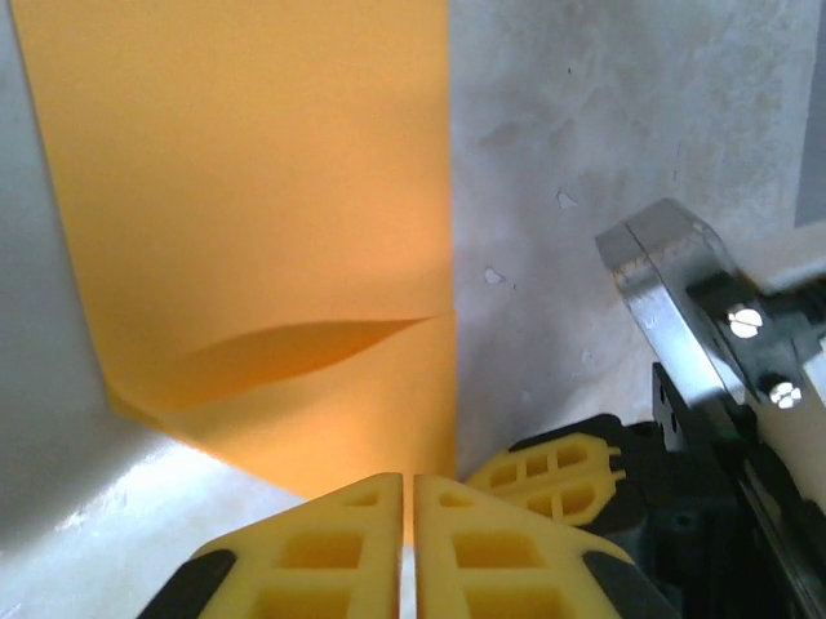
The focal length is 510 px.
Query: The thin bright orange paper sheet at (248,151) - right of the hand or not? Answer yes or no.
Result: No
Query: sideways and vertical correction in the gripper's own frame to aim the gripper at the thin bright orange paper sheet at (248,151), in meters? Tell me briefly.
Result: The gripper should go 0.035 m left and 0.056 m up.
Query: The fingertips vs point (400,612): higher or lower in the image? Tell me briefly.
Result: The fingertips are higher in the image.
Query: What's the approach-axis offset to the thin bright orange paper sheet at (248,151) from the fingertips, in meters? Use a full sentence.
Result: For the fingertips to be even with the thin bright orange paper sheet at (248,151), the arm must advance 0.044 m.
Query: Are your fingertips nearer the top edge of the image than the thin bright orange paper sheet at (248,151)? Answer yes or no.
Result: No.
